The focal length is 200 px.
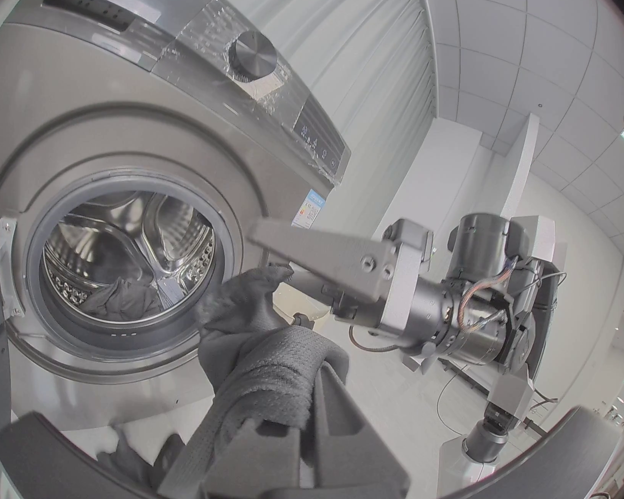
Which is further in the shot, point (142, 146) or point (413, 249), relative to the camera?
point (142, 146)

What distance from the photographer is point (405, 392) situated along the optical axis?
1182 millimetres

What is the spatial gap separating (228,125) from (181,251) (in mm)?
478

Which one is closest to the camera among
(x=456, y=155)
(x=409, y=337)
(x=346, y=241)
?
(x=346, y=241)

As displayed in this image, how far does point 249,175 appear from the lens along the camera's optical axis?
0.268 meters

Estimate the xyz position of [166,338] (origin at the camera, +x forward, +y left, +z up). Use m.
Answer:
(0.301, 0.278, -0.169)

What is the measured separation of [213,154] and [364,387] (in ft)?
4.320

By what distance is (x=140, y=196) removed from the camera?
1.199ft

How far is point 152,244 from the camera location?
0.447 meters

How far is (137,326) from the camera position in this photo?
29.3 centimetres

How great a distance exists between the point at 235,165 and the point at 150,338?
355mm

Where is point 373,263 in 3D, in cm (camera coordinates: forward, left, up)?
(9.0, -2.9, -0.6)

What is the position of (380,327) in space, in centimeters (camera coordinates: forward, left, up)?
(9.3, -3.5, -3.9)

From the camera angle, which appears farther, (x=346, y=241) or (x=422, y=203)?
(x=422, y=203)

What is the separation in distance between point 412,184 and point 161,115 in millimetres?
2764

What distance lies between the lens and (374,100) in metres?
1.173

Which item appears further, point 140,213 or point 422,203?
point 422,203

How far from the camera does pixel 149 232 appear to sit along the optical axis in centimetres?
42.6

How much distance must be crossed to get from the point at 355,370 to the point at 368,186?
1.517 metres

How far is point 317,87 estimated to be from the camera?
2.693 feet

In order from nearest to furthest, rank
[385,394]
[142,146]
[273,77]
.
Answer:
[142,146] < [273,77] < [385,394]

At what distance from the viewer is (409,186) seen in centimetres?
239.4

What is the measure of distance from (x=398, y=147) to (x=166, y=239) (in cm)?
215.4
